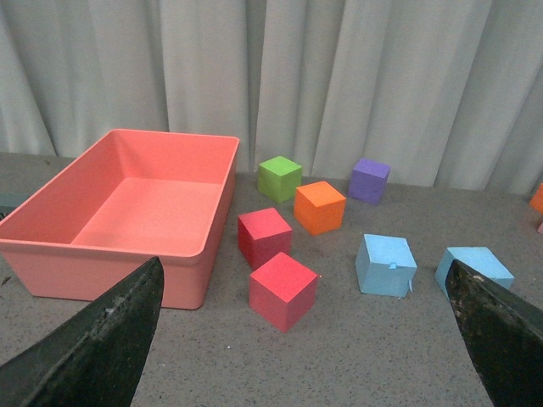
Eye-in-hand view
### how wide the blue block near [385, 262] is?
approximately 8.4 cm

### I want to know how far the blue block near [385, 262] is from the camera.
approximately 43.1 cm

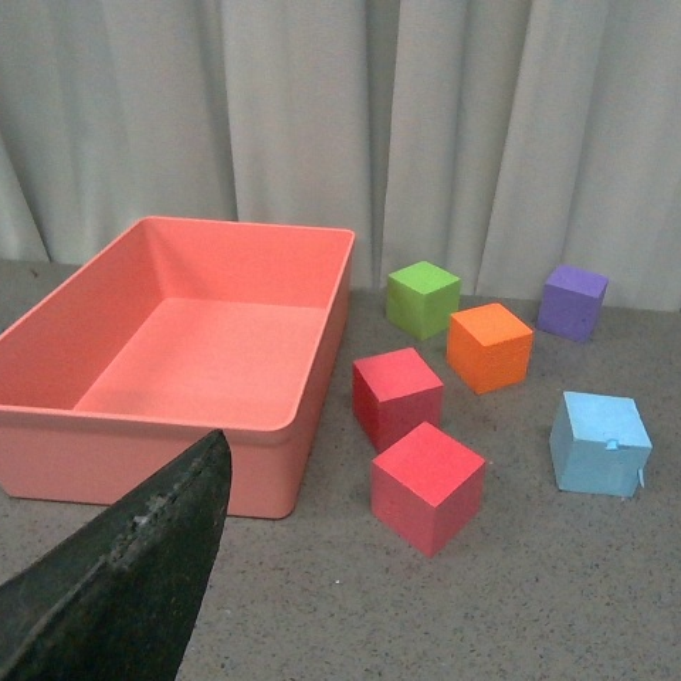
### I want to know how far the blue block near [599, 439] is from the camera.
approximately 43.0 cm

